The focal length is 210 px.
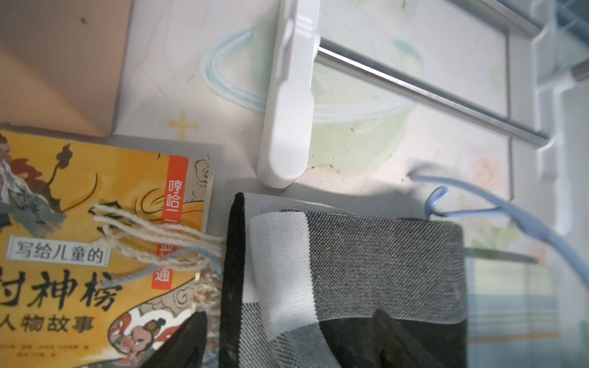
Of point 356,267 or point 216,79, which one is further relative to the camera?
point 216,79

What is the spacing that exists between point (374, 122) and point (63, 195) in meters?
0.274

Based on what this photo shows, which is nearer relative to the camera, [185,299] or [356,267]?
[185,299]

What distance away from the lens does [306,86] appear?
16.4cm

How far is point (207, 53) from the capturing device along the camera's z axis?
0.607ft

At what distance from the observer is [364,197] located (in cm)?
22.4

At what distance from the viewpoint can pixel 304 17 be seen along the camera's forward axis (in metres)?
0.170

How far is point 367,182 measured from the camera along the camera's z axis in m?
0.227

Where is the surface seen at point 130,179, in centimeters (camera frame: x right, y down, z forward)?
(-10.8, -1.1, 14.1)

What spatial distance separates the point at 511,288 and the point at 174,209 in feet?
1.320

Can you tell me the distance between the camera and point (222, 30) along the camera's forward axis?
0.191 meters

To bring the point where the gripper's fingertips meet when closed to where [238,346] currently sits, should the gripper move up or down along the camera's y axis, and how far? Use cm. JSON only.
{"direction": "down", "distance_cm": 4.2}

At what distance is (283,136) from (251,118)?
54 millimetres

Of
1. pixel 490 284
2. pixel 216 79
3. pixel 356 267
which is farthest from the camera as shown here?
pixel 490 284

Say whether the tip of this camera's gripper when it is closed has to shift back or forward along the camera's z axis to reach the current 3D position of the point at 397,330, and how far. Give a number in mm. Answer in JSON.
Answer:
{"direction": "back", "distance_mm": 20}

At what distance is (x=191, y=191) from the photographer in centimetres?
15.1

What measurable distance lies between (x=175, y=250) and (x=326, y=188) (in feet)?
0.463

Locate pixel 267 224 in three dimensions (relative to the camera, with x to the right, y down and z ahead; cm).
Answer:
(-1.5, 1.9, 14.9)

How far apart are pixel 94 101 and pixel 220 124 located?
0.082m

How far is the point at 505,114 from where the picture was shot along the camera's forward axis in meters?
0.318

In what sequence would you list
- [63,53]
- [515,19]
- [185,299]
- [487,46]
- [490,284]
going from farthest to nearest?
[487,46]
[515,19]
[490,284]
[185,299]
[63,53]

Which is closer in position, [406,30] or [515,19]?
[406,30]

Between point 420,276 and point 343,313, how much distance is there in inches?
2.84

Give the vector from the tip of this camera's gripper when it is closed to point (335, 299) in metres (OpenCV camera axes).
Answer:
(0.036, 0.022, 0.061)

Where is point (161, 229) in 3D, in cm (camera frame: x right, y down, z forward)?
(-8.6, 2.0, 14.1)

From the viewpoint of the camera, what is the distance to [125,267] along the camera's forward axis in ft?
0.436

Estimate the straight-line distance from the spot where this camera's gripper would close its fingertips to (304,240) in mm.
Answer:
63
